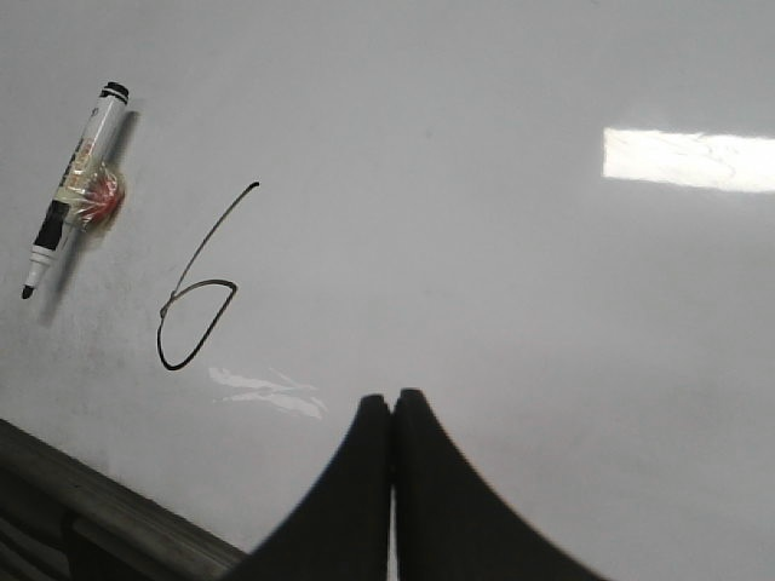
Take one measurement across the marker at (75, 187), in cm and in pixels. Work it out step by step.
Physical span ≈ 13.7 cm
Edges: (30, 294), (119, 85)
Span in the image = sqrt((119 - 30)^2 + (294 - 85)^2) = 227 px
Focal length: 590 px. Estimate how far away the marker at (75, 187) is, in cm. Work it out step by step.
Distance = focal length * physical span / span in the image = 590 * 13.7 / 227 = 35.6 cm
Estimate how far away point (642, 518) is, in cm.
20.1
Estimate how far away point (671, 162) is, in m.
0.229
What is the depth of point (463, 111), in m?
0.278
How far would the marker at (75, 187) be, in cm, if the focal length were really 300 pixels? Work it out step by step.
Distance = focal length * physical span / span in the image = 300 * 13.7 / 227 = 18.1 cm
